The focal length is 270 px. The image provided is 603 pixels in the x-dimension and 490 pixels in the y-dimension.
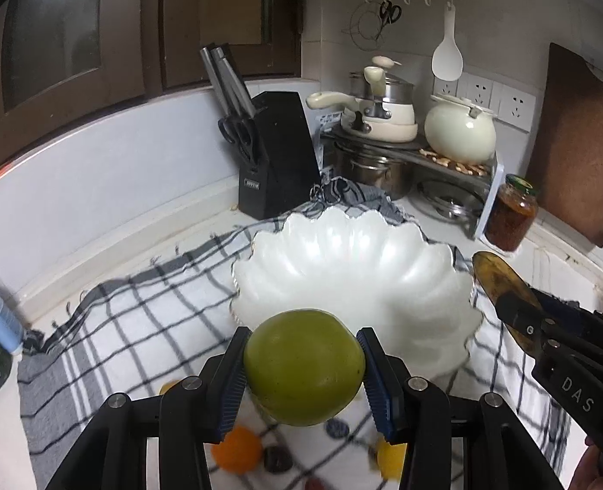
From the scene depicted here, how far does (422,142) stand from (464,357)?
479 mm

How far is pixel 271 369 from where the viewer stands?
81 mm

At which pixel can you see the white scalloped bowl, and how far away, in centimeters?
(351, 249), 38.8 centimeters

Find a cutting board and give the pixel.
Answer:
(584,145)

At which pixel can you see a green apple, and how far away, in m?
(304,368), 0.079 m

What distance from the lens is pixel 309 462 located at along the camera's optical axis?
0.181m

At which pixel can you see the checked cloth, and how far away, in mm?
(135,318), 307 mm

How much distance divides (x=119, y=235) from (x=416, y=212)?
0.593 m

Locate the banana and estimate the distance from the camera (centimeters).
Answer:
(500, 283), 14.4 centimeters

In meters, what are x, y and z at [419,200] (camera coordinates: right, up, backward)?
(0.283, 0.112, -0.591)

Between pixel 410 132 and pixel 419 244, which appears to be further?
pixel 410 132

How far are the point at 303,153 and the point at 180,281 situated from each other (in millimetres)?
313

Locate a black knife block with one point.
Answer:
(279, 154)

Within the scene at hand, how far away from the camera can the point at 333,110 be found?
566mm

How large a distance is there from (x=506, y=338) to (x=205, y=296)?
427 millimetres

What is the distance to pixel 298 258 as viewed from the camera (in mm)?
370

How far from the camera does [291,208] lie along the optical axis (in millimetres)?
519

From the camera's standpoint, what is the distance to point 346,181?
544 mm

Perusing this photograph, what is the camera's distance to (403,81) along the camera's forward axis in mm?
458

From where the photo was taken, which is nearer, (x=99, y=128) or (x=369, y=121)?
(x=99, y=128)

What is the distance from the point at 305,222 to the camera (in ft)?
1.245

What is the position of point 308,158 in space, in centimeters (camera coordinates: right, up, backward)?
(1.4, 16.7, -49.7)

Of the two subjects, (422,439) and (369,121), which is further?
(369,121)
